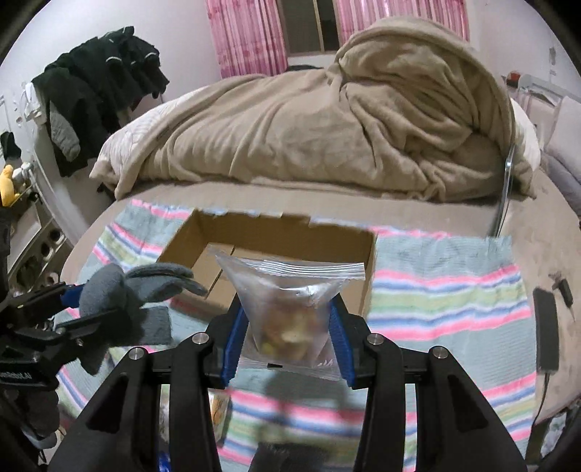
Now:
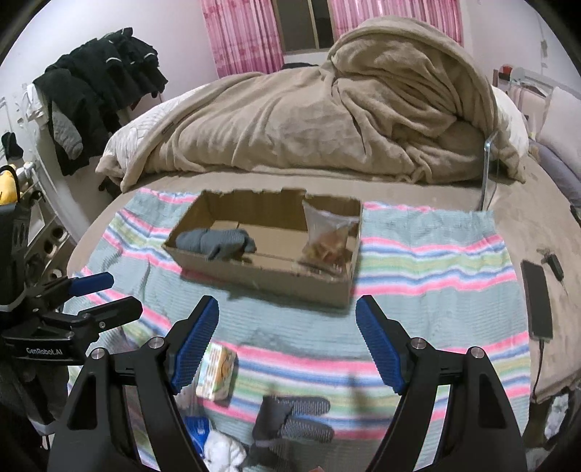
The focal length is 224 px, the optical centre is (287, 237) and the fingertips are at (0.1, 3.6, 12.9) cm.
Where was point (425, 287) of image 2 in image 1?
[439, 329]
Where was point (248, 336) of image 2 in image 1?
[244, 381]
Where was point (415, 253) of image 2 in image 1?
[429, 287]
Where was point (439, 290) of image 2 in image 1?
[454, 333]
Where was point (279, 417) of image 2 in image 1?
[275, 464]
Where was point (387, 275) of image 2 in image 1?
[399, 315]
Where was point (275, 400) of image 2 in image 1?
[272, 449]
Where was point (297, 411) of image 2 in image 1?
[293, 459]
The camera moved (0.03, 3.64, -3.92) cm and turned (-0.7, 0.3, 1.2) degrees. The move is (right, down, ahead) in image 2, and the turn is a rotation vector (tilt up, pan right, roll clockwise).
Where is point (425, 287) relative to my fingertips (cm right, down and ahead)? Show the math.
Match in image 1: (439, 329)
Lens distortion: too large to triangulate
Estimated depth ~ 23.5 cm
Right of the camera ~ 17.2 cm
Down from the camera ~ 6.1 cm
From the fingertips = (right, down, depth) - fingertips = (17.2, 6.1, 23.5) - (0.1, 3.6, 12.9) = (17.1, 2.5, 10.6) cm
Is that point where the fingertips would close? no
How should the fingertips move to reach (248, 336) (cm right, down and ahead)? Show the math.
Match in image 1: (244, 381)
Lens distortion: too large to triangulate
Estimated depth ~ 24.0 cm
Right of the camera ~ -4.5 cm
Down from the camera ~ 11.5 cm
From the fingertips = (right, down, depth) - fingertips = (-4.5, 11.5, 24.0) - (0.1, 3.6, 12.9) = (-4.6, 7.9, 11.1) cm
Is that point where the fingertips would close? no
